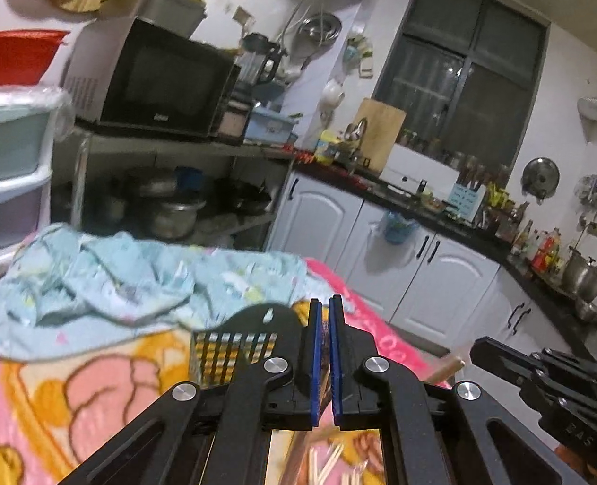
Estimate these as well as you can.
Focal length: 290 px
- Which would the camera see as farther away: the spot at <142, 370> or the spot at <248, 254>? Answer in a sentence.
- Between the spot at <248, 254> and the spot at <142, 370>, the one that lies farther from the camera is the spot at <248, 254>.
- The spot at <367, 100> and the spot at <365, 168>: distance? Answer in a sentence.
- A string stretched from the spot at <367, 100> to the spot at <365, 168> would measure 0.48 metres.
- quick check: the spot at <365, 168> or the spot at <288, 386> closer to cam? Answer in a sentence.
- In this photo, of the spot at <365, 168> and the spot at <288, 386>, the one closer to the camera is the spot at <288, 386>.
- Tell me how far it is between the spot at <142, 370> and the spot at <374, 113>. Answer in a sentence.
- The estimated distance from the spot at <374, 113> to the spot at <142, 370> is 1.94 metres.
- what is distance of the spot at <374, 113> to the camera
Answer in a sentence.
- The z-distance from the camera to the spot at <374, 113> is 1.80 metres.
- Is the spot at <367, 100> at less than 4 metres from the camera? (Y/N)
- Y.
